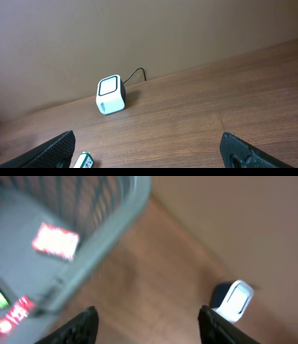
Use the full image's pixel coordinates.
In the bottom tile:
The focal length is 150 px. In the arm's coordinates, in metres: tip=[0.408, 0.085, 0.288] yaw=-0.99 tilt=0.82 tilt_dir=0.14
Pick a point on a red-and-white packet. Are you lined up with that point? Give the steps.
Red-and-white packet: at (56, 242)
Spot straight below the gripper: (95, 304)
Gap right in the image ≈ -0.097 m
Gap up in the image ≈ 0.127 m
Image right, in the arm's axes = (cos(yaw), sin(yaw)) = (cos(-0.99), sin(-0.99)) = (0.549, -0.836)
Image up, in the arm's axes = (-sin(yaw), cos(yaw)) = (0.836, 0.549)
Move = gap right · image right + gap up · image up = -0.097 · (0.549, -0.836) + 0.127 · (0.836, 0.549) = (0.053, 0.151) m
Target = tip + move = (0.408, 0.085) + (0.053, 0.151) = (0.461, 0.236) m
Distance to move = √(0.053² + 0.151²) = 0.160 m
Lined up (within 0.02 m)? 0.160 ≥ 0.02, so no
